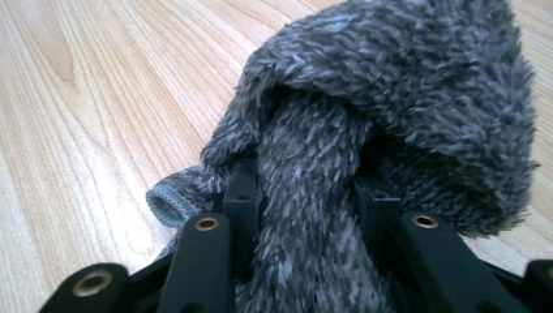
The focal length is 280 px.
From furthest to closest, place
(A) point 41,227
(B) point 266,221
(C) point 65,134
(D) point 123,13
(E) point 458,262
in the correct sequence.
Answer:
(D) point 123,13 > (C) point 65,134 > (A) point 41,227 > (B) point 266,221 > (E) point 458,262

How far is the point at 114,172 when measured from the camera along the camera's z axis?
0.122m

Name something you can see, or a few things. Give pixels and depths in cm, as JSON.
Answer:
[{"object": "grey fluffy cloth", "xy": [390, 84], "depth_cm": 6.9}]

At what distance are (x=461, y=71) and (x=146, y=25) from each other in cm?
16.8

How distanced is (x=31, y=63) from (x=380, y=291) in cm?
20.2

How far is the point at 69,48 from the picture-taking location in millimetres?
161

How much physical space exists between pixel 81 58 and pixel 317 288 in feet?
0.562

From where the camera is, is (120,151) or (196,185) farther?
(120,151)

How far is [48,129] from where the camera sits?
0.440 feet

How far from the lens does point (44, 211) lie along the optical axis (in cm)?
11.5

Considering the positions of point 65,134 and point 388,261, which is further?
point 65,134

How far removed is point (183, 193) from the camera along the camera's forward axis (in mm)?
85

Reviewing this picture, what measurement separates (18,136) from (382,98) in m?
0.161

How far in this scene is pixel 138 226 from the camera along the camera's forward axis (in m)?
0.111

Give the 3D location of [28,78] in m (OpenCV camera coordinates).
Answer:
(-0.133, -0.041, 0.150)

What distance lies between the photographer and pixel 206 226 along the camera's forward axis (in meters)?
0.067

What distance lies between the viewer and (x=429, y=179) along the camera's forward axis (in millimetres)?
78

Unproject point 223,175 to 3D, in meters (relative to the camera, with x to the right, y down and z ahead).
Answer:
(-0.017, 0.006, 0.090)
